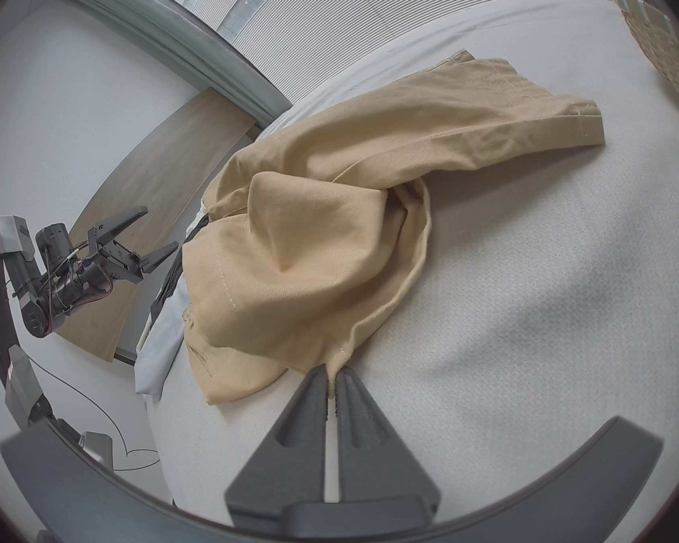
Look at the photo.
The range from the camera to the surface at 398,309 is 3.7 inches.
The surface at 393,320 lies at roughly 3.7 inches from the camera.
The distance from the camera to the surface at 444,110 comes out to 3.2 inches.
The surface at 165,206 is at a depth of 28.3 inches.
